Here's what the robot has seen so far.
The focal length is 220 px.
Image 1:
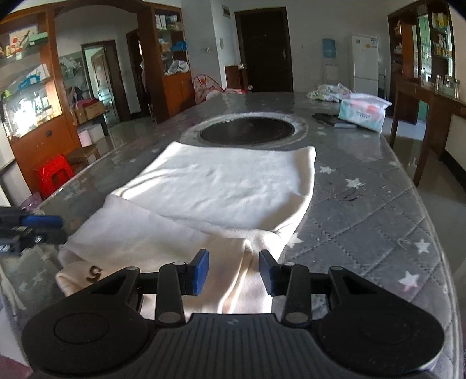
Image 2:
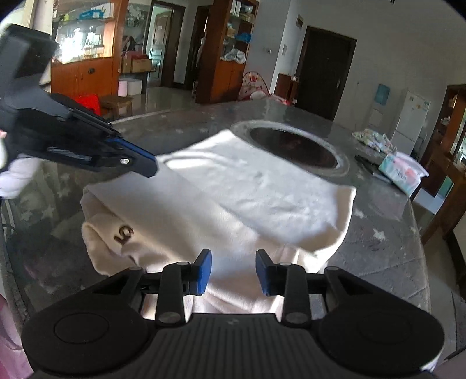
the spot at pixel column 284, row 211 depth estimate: 0.27 meters.
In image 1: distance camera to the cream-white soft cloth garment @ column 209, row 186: 0.30 meters.
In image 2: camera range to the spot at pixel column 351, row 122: 3.59 meters.
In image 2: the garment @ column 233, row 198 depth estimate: 0.27 meters.
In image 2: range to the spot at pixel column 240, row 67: 3.25 meters.
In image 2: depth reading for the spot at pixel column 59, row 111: 0.14 meters.
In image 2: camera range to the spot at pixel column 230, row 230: 0.21 meters.
